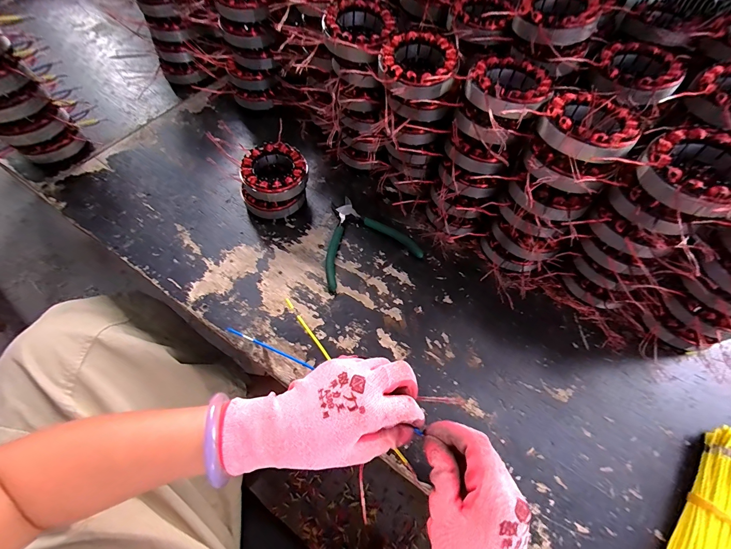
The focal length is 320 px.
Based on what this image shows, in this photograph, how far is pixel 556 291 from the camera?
423mm

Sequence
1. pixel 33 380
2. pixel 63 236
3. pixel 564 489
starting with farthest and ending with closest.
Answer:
1. pixel 63 236
2. pixel 33 380
3. pixel 564 489

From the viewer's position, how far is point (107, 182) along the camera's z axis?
482 mm

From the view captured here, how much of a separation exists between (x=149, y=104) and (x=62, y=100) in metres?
0.122

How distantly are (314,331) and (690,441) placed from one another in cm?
41.5

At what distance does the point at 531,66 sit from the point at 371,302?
31.7cm

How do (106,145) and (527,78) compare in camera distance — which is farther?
(106,145)

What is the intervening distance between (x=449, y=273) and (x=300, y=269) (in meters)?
0.199

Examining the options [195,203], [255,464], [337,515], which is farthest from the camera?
[337,515]

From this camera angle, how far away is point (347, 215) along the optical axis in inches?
18.24

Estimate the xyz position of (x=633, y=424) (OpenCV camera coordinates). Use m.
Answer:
(0.286, 0.160, 0.343)

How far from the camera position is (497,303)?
41.0 cm

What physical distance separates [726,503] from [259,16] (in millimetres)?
767

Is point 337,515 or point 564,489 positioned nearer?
point 564,489

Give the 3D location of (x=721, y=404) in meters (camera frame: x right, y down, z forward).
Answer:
(0.390, 0.142, 0.353)

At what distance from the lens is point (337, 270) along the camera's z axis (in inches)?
16.88

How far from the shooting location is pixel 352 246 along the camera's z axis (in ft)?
1.471

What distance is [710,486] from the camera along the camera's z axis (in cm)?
30.0

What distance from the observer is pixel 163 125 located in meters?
0.549

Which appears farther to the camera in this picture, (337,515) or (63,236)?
(63,236)

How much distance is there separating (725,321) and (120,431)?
1.865ft

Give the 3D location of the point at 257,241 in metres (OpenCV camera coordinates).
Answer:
(-0.149, -0.045, 0.447)

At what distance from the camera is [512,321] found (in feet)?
1.313
